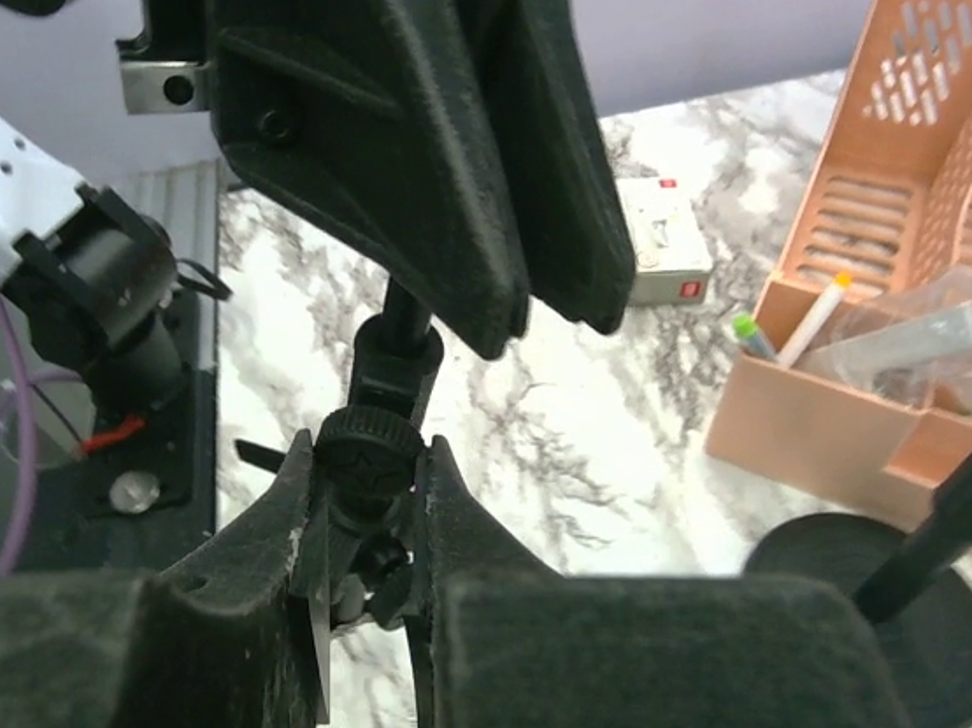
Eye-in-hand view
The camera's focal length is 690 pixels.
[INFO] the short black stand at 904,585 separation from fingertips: 10.4 in.
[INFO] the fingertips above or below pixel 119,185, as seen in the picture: Below.
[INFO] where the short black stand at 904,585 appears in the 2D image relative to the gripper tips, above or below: Below.
